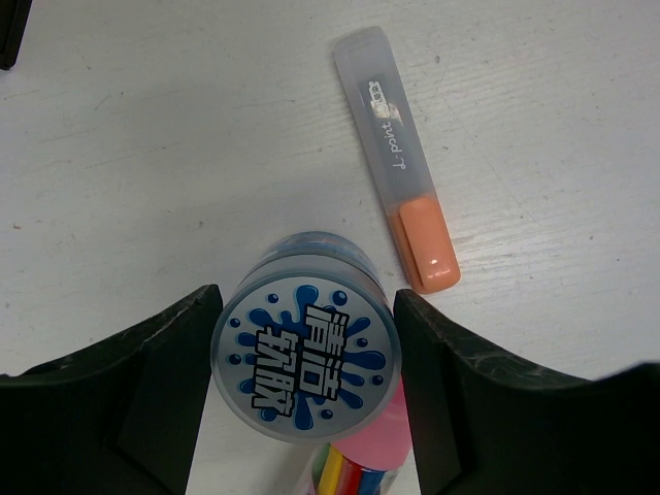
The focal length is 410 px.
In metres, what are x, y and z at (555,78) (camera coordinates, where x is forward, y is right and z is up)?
(0.178, 0.104, 0.077)

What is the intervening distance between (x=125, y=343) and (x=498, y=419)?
0.077 metres

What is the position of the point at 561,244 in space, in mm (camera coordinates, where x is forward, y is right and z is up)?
(193, 115, 3)

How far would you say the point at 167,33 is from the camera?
0.182 meters

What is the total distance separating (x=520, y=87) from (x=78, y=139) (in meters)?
0.208

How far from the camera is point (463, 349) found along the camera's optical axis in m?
0.088

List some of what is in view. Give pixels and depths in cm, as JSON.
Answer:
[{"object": "round jar", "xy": [306, 352], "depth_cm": 13.6}, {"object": "orange highlighter", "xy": [397, 166], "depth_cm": 17.6}]

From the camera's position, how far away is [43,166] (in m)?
0.197

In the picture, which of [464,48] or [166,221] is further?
[166,221]

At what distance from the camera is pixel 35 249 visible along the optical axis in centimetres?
20.5

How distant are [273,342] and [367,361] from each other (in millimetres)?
32

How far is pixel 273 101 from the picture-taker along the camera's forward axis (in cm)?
18.6

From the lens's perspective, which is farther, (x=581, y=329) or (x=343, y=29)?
(x=581, y=329)

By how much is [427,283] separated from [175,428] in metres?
0.120

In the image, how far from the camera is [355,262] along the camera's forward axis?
0.516ft

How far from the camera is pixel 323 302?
13.2 cm

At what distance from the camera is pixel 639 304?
0.645ft
